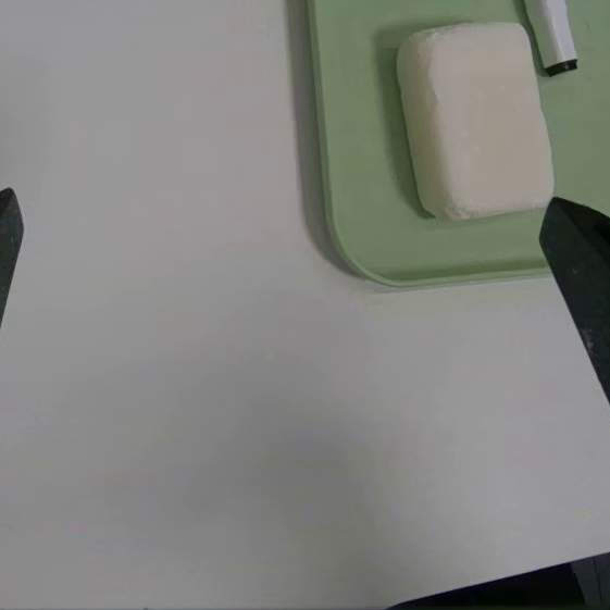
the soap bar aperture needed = 61 mm
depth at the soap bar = 306 mm
